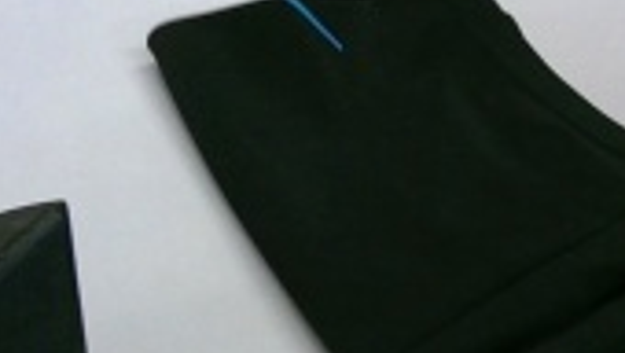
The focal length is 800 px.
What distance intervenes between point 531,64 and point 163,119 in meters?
0.16

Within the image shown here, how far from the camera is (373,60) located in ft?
1.13

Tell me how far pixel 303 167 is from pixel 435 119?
2.61 inches

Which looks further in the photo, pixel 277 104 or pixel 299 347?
pixel 277 104

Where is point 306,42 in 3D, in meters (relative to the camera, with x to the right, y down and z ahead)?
(-0.001, -0.057, 0.339)

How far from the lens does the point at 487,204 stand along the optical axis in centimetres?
28.6

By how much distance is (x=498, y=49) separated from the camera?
1.168 feet

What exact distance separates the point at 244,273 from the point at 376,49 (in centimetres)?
12.9

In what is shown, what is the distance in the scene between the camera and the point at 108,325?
0.24 meters

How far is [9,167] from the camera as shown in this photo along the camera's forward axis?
0.28 metres

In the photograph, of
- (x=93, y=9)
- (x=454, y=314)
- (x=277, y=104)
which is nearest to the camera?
(x=454, y=314)

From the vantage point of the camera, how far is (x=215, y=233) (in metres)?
0.28

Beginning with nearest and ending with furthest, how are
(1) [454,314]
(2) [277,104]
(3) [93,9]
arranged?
(1) [454,314]
(2) [277,104]
(3) [93,9]

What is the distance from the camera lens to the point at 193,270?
266 millimetres

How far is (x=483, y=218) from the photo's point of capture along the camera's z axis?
28.0 centimetres

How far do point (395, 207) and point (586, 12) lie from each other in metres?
0.27

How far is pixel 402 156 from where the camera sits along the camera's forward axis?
0.998ft

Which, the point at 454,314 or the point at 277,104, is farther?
the point at 277,104

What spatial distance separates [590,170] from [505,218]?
50 mm

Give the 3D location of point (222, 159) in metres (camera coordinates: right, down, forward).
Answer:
(-0.031, -0.006, 0.293)

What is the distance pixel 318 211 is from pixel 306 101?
0.198 feet

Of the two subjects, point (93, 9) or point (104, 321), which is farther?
point (93, 9)

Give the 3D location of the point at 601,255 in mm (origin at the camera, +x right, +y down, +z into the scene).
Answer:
(98, 27, 263)
